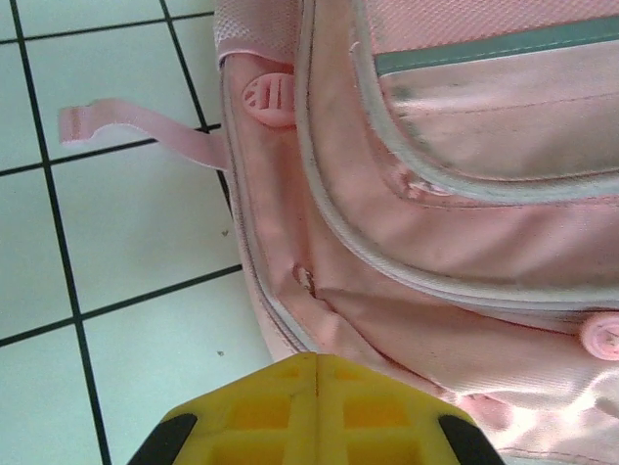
Which lies at a shorter distance from the camera: the spot at (134, 35) or the spot at (279, 72)?
The spot at (279, 72)
Checking: how far is the spot at (116, 401) from the spot at (60, 359)?
3.8 cm
Does the spot at (93, 25) sit beyond the 55 cm mark from the camera? (yes/no)
No
